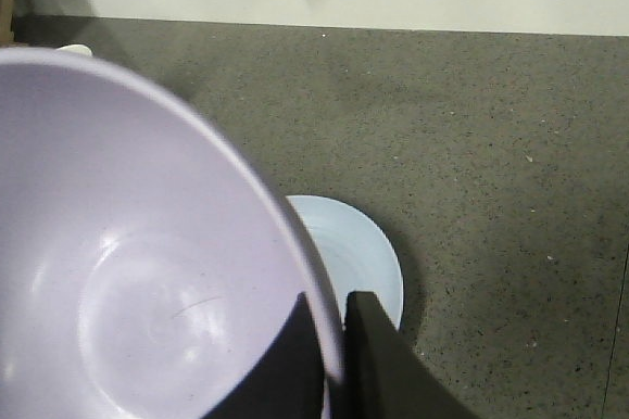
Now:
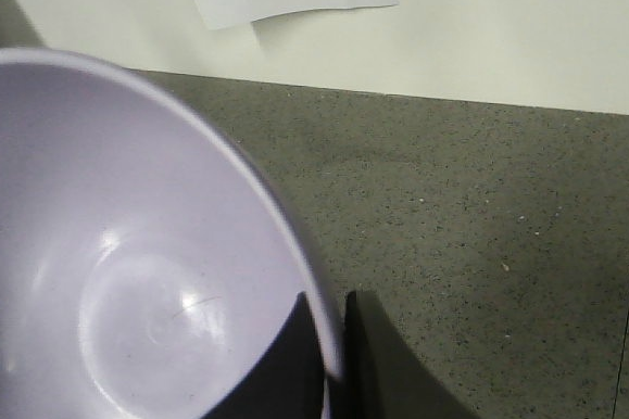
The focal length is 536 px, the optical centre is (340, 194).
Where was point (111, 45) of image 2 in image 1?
out of view
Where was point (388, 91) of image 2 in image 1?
[416, 28]
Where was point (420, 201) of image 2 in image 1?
[451, 113]
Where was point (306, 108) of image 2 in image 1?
[341, 45]
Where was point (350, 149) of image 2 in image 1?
[384, 76]
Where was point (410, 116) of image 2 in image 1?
[438, 47]
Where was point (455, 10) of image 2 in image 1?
out of view
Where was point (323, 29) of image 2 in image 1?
out of view
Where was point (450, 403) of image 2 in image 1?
on the gripper
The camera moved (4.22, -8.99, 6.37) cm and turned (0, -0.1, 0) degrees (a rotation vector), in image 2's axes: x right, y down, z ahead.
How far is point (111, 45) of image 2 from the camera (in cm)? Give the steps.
Match in image 1: out of view, so can't triangulate
Depth ≈ 76.4 cm
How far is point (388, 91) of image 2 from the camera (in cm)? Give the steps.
Match in image 1: (416, 28)
Lens distortion: small
With the camera's turn undone = (416, 28) rotated by (0, 0.1, 0) degrees = (417, 28)
Shift in y = 28 - 91 = -63 px
Pixels from centre = 28 - 194 = -166 px
Depth = (focal length * move down - pixels from centre * move ahead) / shift = (536 * (-8.99) - (-166) * 6.37) / (-63) = (-4818.64 - (-1057.42)) / (-63) = -3761.22 / (-63) = 59.7 cm
